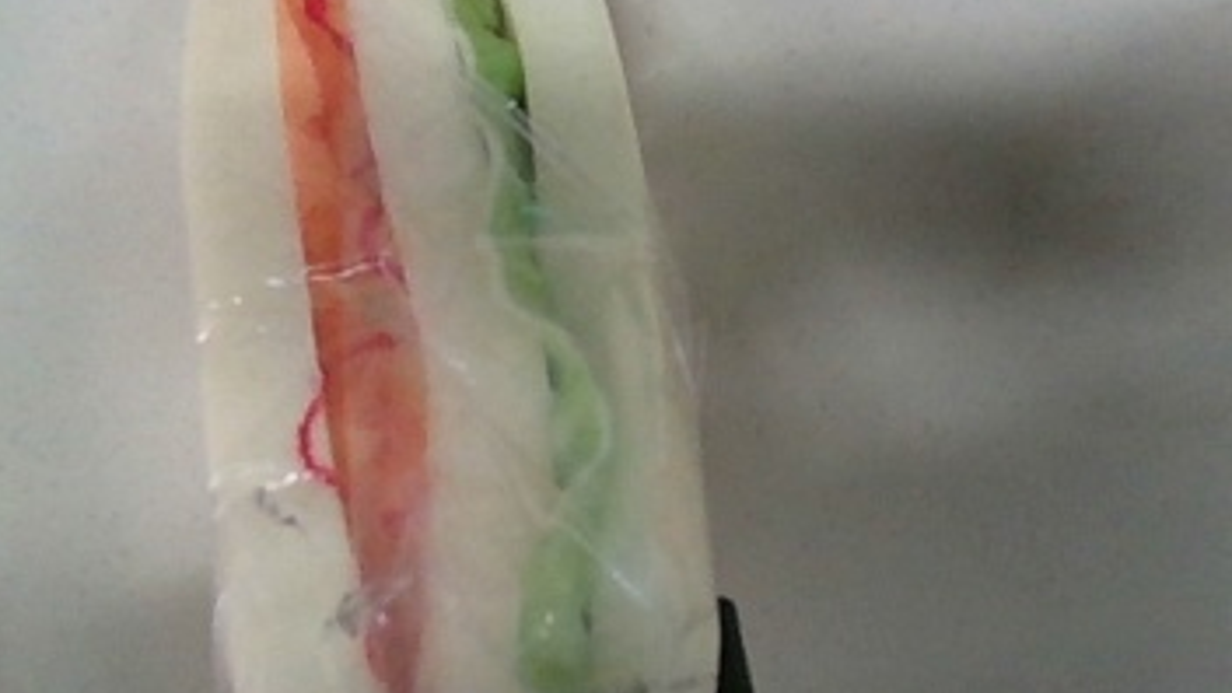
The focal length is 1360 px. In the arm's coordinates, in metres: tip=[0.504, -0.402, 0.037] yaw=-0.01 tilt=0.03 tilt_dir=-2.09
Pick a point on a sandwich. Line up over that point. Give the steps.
Sandwich: at (467, 631)
Where the gripper would land: (498, 605)
Gap right in the picture ≈ 0.002 m
Gap up in the picture ≈ 0.022 m
Picture right, in the arm's axes = (cos(yaw), sin(yaw)) = (cos(-0.01), sin(-0.01)) = (1.000, -0.010)
Picture up, in the arm's axes = (-sin(yaw), cos(yaw)) = (0.010, 1.000)
Move = gap right · picture right + gap up · picture up = 0.002 · (1.000, -0.010) + 0.022 · (0.010, 1.000) = (0.002, 0.022) m
Target = tip + move = (0.504, -0.402) + (0.002, 0.022) = (0.506, -0.380) m
Length of the move = √(0.002² + 0.022²) = 0.022 m
Lined up already (within 0.02 m)? 0.022 ≥ 0.02, so no
